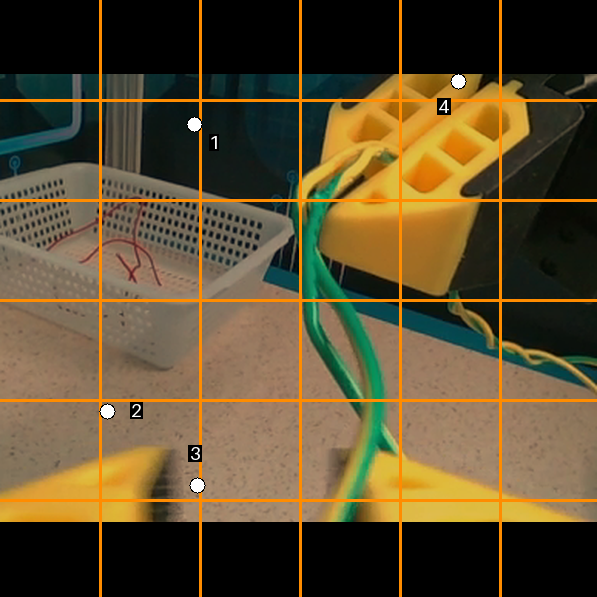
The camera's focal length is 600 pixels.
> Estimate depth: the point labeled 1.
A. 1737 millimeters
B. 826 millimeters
B
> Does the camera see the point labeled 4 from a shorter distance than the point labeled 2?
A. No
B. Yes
B
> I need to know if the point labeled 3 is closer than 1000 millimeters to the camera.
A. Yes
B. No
A
